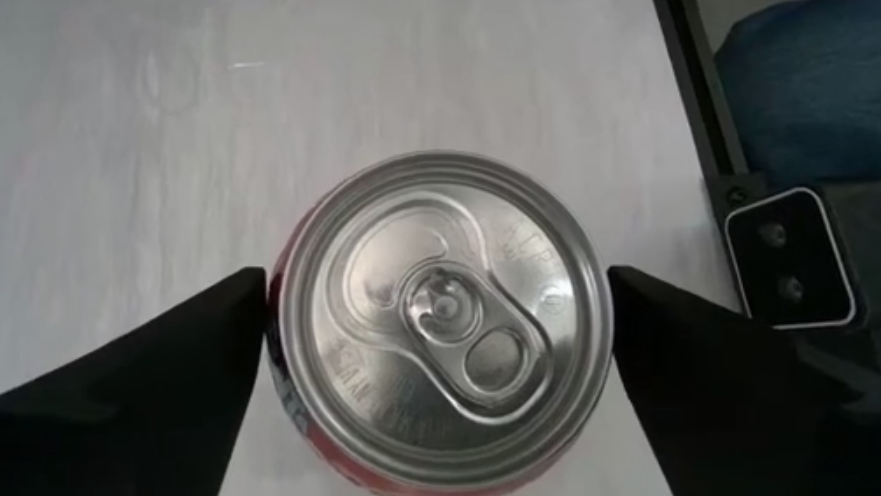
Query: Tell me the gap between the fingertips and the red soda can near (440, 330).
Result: Estimated at 2.2 centimeters.
